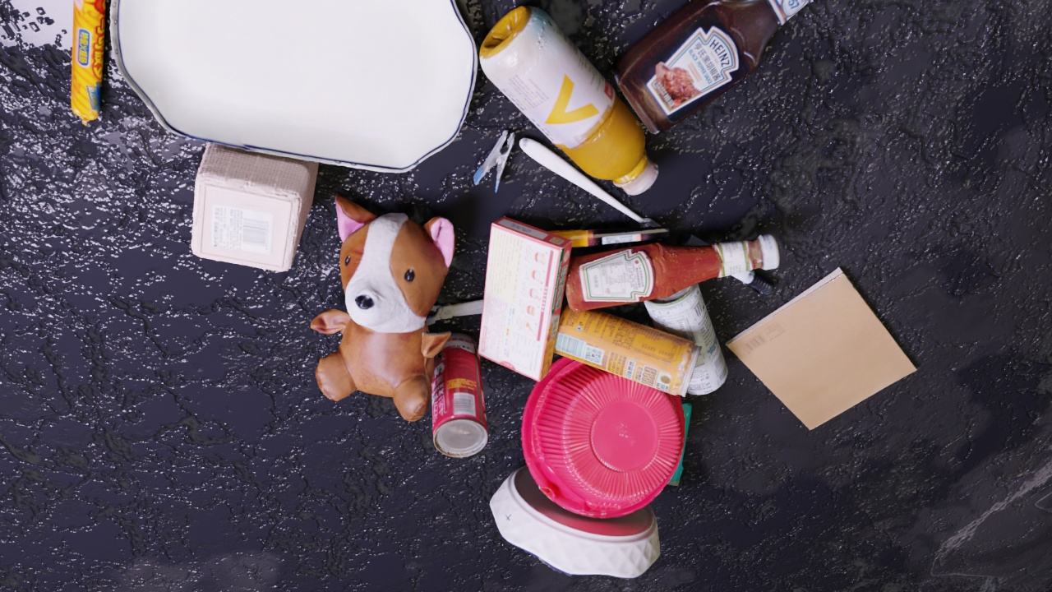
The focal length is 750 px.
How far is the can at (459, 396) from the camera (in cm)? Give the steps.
Endpoints: (451, 333), (462, 457)
Real span: about 12.8 cm
Span in pixels = sqrt((462 - 451)^2 + (457 - 333)^2) = 124 px
Distance from the camera = focal length * real span / span in pixels = 750 * 12.8 / 124 = 77.4 cm
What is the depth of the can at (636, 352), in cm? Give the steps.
Endpoints: (558, 327), (693, 372)
Real span: about 14.6 cm
Span in pixels = sqrt((693 - 558)^2 + (372 - 327)^2) = 142 px
Distance from the camera = focal length * real span / span in pixels = 750 * 14.6 / 142 = 77.1 cm
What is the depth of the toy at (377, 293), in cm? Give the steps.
Endpoints: (442, 217), (404, 419)
Real span: about 19.3 cm
Span in pixels = sqrt((442 - 404)^2 + (419 - 217)^2) = 206 px
Distance from the camera = focal length * real span / span in pixels = 750 * 19.3 / 206 = 70.3 cm
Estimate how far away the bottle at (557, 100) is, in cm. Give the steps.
Endpoints: (495, 23), (653, 184)
Real span: about 19.1 cm
Span in pixels = sqrt((653 - 495)^2 + (184 - 23)^2) = 226 px
Distance from the camera = focal length * real span / span in pixels = 750 * 19.1 / 226 = 63.4 cm
